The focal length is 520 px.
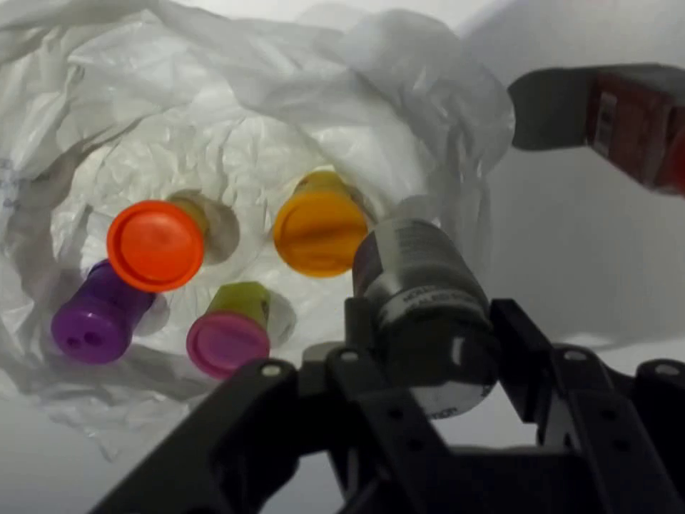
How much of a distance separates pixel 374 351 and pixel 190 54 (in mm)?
203

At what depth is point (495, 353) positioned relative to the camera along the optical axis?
15.7cm

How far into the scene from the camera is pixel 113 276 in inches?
13.23

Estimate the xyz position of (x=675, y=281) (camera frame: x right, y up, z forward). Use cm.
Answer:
(22.1, -1.6, 35.1)

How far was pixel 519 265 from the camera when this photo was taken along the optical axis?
1.138 feet

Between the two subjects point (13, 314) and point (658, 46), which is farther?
point (13, 314)

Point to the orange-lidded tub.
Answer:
(157, 245)

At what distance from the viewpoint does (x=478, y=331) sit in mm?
157

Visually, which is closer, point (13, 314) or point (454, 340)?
point (454, 340)

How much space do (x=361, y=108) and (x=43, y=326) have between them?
23.2 centimetres

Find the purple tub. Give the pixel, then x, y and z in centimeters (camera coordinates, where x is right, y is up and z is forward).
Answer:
(98, 313), at (-14.3, -3.3, 30.5)

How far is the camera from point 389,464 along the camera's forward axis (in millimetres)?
83

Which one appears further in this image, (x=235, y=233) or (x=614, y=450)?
(x=235, y=233)

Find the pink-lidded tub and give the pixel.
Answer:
[227, 342]

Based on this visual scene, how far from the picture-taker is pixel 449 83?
0.249 meters

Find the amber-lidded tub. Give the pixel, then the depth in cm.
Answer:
[320,233], 28.2 cm

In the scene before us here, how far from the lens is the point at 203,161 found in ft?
1.012

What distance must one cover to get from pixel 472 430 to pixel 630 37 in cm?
30.0

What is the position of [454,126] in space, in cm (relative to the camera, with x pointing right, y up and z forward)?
(5.5, 6.5, 26.0)

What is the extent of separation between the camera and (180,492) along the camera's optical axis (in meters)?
0.083
